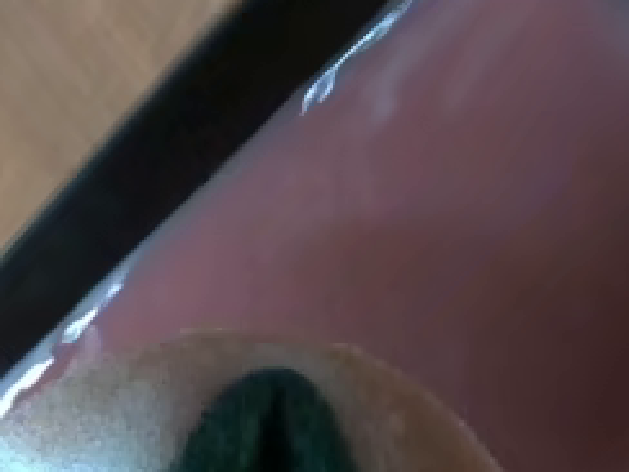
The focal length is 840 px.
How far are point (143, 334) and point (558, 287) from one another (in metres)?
0.098

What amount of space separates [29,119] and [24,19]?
0.028 m

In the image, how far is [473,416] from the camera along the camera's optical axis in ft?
0.584

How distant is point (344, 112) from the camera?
0.631 ft

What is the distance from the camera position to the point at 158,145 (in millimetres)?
179

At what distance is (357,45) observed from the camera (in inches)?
7.54

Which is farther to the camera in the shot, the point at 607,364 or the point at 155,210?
the point at 155,210

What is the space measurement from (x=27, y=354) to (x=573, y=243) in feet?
0.455

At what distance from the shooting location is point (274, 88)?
0.189 meters

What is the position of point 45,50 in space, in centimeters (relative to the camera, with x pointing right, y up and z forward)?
(-7.4, 5.0, 22.9)

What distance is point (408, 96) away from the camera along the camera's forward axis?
187 millimetres

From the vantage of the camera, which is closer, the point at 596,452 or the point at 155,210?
the point at 596,452

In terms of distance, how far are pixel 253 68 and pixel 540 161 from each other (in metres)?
0.062

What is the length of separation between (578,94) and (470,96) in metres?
0.021

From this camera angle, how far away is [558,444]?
17.2cm

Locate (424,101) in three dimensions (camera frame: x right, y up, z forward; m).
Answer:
(0.023, 0.028, 0.186)

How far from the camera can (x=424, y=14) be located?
0.188 meters

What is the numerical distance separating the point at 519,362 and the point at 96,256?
0.329 ft

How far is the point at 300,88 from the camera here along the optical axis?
19.5cm

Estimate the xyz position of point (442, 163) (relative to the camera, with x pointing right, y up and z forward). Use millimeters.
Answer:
(27, 15, 184)
